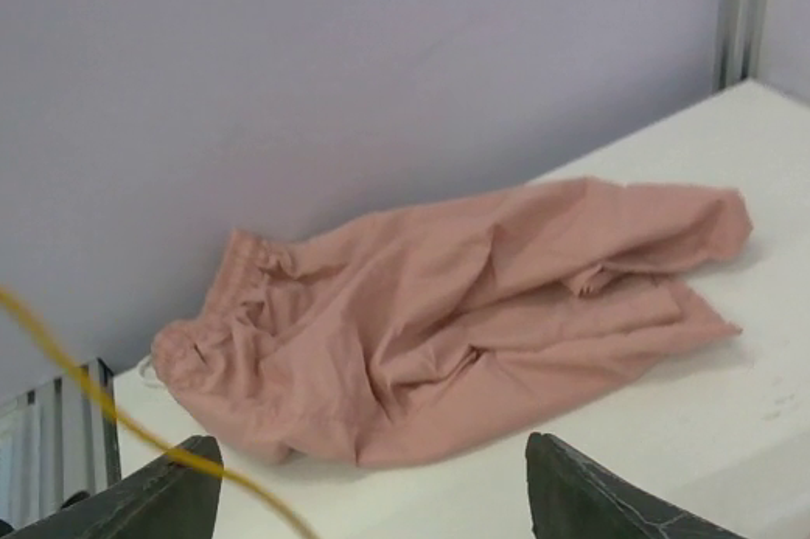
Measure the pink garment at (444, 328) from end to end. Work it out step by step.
Real span ≈ 42.3 cm
Opposite edges: (158, 374), (689, 290)
Apparent span = √((689 − 158)² + (374 − 290)²) = 538 px
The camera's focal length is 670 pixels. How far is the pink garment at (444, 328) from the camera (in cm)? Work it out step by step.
Depth = focal length × real span ÷ apparent span = 670 × 42.3 ÷ 538 = 52.7 cm
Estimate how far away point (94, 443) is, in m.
0.60
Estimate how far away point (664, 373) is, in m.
0.47
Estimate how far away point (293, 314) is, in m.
0.60
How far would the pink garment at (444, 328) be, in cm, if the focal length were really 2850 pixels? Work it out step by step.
Depth = focal length × real span ÷ apparent span = 2850 × 42.3 ÷ 538 = 224.1 cm
